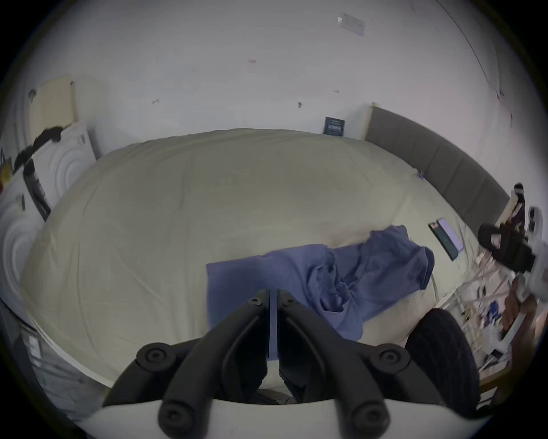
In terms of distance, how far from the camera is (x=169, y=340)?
16.3 centimetres

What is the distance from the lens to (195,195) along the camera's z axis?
0.390 m

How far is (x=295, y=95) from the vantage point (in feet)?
2.935

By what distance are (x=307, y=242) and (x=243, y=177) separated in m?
0.275

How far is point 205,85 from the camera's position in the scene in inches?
28.63

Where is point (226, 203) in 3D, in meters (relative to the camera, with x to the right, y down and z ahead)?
(-0.115, -0.041, 0.380)

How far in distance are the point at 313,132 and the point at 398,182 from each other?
77.7 cm

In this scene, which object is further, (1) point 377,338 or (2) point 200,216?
(2) point 200,216

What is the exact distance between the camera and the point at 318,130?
1103 mm

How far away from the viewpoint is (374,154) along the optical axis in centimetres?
79.3

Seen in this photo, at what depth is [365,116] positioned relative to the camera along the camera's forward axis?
3.429 feet

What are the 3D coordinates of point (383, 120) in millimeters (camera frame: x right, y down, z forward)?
(792, -725, 858)

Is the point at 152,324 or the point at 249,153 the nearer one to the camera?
the point at 152,324

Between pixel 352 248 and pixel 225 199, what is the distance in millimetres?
308

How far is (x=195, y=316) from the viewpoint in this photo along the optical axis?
200mm

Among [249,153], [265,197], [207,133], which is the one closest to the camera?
[265,197]

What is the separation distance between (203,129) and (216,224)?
93.0cm

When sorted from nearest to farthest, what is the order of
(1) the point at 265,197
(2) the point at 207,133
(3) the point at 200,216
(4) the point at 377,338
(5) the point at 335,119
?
(4) the point at 377,338 < (3) the point at 200,216 < (1) the point at 265,197 < (2) the point at 207,133 < (5) the point at 335,119

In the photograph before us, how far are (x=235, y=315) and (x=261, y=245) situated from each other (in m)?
0.234

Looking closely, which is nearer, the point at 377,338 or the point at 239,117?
the point at 377,338

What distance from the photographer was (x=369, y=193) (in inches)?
18.98

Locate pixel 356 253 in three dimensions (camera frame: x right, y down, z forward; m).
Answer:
(0.154, 0.062, 0.275)

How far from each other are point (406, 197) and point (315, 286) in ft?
1.930
